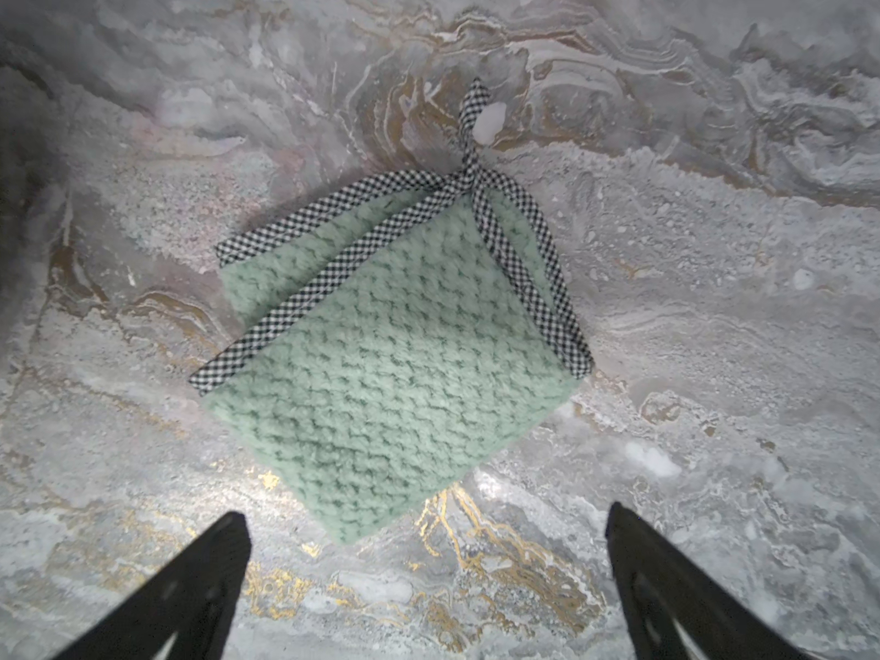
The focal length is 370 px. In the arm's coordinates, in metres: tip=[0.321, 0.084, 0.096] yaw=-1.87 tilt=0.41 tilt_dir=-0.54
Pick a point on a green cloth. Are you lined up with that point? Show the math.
Green cloth: at (416, 372)
Where the gripper would land: (418, 433)
Gap right in the image ≈ -0.002 m
Gap up in the image ≈ 0.026 m
Image right, in the arm's axes = (cos(yaw), sin(yaw)) = (cos(-1.87), sin(-1.87)) = (-0.295, -0.956)
Image up, in the arm's axes = (-sin(yaw), cos(yaw)) = (0.956, -0.295)
Move = gap right × image right + gap up × image up = -0.002 × (-0.295, -0.956) + 0.026 × (0.956, -0.295) = (0.025, -0.006) m
New position = tip + move = (0.321, 0.084) + (0.025, -0.006) = (0.346, 0.078) m
Length of the move = √(0.025² + (-0.006)²) = 0.026 m
Lined up (within 0.02 m)? 0.026 ≥ 0.02, so no
